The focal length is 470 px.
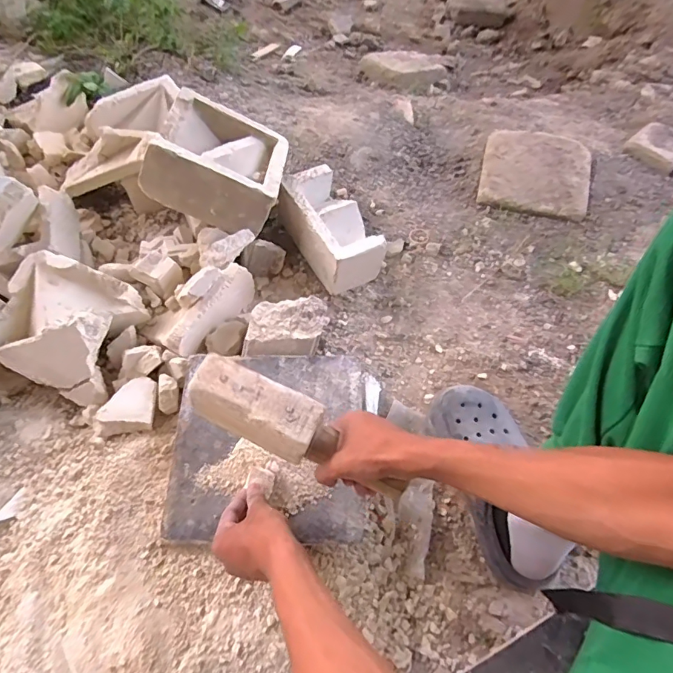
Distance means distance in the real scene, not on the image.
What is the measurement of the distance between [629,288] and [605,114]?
3.106 feet

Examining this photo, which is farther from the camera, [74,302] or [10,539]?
[74,302]

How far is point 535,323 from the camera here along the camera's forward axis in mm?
799

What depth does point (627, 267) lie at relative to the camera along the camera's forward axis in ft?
2.74

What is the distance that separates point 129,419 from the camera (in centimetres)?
63.0

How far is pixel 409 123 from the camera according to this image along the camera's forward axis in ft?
3.45

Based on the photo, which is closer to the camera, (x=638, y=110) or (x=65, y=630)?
(x=65, y=630)

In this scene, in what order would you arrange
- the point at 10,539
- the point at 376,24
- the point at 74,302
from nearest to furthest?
1. the point at 10,539
2. the point at 74,302
3. the point at 376,24

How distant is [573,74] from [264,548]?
1526mm

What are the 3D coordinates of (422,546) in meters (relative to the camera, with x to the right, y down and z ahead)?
(0.112, 0.275, 0.614)

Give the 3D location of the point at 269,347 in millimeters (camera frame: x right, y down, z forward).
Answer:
(-97, 16, 673)

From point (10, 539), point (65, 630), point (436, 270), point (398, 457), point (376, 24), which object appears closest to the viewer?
point (398, 457)

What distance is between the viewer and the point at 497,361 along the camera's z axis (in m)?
0.76

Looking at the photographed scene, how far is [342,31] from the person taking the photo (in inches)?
60.47

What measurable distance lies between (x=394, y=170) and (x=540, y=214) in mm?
300

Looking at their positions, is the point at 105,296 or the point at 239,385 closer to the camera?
the point at 239,385

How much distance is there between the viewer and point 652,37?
1250mm

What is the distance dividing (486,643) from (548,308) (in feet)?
1.70

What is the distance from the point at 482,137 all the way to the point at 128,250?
75.6 cm

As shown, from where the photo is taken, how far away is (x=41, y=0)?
1.05 meters

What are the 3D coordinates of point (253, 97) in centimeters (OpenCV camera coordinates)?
(-18.4, -53.0, 104.1)

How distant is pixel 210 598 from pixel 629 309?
523 mm

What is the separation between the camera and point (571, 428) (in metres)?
0.48
